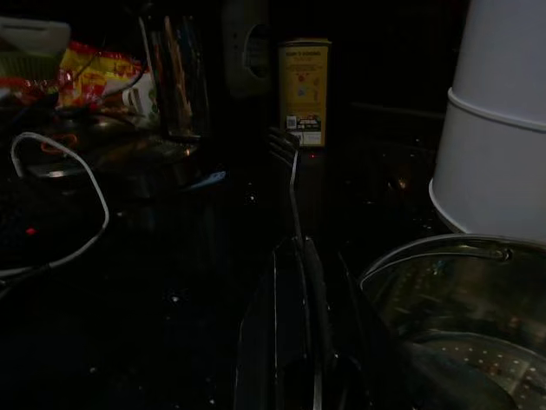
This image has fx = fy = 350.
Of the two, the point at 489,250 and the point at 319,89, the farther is the point at 319,89.
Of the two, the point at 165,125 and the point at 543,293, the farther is the point at 165,125.
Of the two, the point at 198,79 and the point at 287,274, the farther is the point at 198,79.
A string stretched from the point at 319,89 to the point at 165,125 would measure 0.208 m.
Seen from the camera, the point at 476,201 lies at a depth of 0.274 m.
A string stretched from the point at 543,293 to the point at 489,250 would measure 0.042 m.
